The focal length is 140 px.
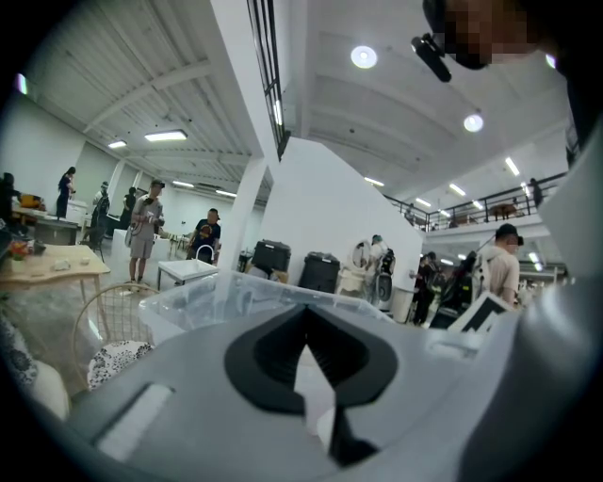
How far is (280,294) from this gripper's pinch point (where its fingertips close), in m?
0.490

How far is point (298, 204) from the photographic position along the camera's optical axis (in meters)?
2.995

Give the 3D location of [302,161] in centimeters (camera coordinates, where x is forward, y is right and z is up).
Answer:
(312.6, 0.4, 179.6)

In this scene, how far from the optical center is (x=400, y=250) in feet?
10.421

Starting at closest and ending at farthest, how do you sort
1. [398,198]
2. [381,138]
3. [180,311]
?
[180,311] → [381,138] → [398,198]

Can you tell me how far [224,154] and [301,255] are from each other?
2.716 meters

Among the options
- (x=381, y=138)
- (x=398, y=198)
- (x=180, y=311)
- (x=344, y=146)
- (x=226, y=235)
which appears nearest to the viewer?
(x=180, y=311)

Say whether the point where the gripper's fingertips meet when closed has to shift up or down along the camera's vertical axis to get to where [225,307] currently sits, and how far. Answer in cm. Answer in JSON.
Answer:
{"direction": "down", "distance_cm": 22.5}

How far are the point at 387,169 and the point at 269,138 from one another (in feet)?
23.461

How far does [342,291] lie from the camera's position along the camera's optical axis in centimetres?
261.6

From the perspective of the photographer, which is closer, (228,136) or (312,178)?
(228,136)

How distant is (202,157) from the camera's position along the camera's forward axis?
2556 mm

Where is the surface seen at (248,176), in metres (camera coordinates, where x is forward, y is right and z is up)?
(2.076, -0.866, 0.966)

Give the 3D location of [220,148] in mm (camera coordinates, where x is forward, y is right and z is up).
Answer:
(2390, -1673, 1823)

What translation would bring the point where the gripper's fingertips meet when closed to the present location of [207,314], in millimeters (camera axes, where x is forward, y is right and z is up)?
(260, -311, -196)

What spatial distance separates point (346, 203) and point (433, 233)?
481.5 centimetres

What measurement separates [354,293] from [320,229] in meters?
1.500

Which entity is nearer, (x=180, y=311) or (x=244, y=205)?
(x=180, y=311)

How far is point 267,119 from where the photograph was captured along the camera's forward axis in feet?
5.546

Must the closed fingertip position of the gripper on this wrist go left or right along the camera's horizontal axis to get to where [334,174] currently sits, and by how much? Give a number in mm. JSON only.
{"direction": "right", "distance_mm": 730}

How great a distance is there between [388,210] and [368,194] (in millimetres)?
667

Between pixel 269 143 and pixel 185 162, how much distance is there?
10.253ft

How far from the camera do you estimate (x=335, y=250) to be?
9.808ft

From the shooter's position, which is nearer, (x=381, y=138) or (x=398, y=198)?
(x=381, y=138)

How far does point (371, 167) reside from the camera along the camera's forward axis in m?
6.834

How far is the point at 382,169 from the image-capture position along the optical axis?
6726 millimetres

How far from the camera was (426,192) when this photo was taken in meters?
6.827
